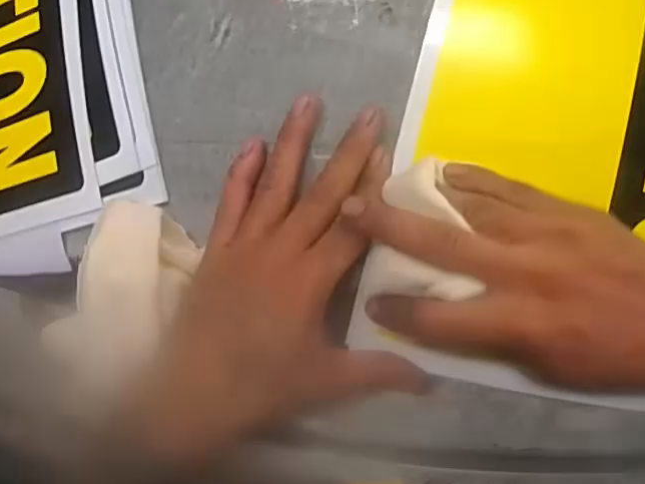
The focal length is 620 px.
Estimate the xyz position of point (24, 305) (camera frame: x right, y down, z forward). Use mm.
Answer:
(-207, 51, 390)

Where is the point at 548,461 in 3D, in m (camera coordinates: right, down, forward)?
(0.123, 0.132, 0.326)

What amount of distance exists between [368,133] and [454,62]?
62mm

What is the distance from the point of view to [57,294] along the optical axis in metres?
0.39

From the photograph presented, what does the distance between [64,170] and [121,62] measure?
0.08 metres

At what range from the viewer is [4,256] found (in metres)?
0.39

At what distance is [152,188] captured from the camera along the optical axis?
1.183 ft

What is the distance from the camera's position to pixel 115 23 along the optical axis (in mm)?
361

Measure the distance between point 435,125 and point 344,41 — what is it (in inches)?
2.88

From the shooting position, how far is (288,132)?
1.104 feet

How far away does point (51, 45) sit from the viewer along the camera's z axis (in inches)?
14.47

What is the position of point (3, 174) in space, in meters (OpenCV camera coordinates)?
(-0.219, -0.034, 0.378)

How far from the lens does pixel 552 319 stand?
25.9 cm

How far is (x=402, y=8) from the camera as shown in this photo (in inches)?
13.17

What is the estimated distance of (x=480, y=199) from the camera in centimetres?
29.9
